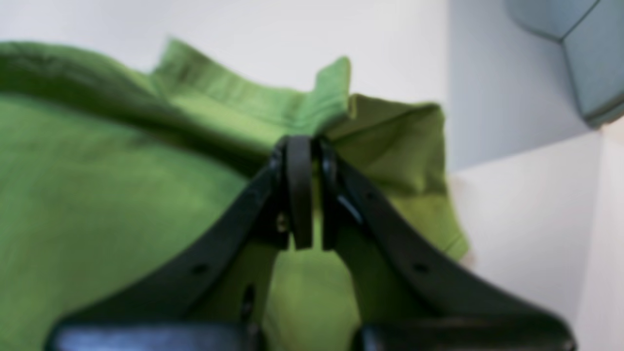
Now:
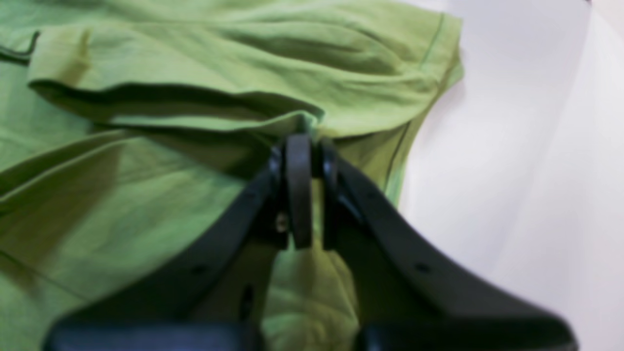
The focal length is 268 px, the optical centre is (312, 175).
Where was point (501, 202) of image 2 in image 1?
out of view
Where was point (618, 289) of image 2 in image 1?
out of view
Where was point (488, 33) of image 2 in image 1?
[490, 194]
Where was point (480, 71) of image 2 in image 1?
[490, 236]
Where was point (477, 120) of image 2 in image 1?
hidden
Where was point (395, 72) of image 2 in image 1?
hidden
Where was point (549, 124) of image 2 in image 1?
[572, 283]
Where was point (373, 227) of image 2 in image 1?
on the gripper
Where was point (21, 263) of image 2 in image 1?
out of view
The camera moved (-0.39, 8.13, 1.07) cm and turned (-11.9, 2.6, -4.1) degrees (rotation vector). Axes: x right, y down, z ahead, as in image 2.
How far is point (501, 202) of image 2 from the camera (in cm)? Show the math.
Match in image 1: out of view, so can't triangulate
Depth ≈ 16.8 cm
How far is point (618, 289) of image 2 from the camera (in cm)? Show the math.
Match in image 1: out of view, so can't triangulate
Depth ≈ 17.6 cm
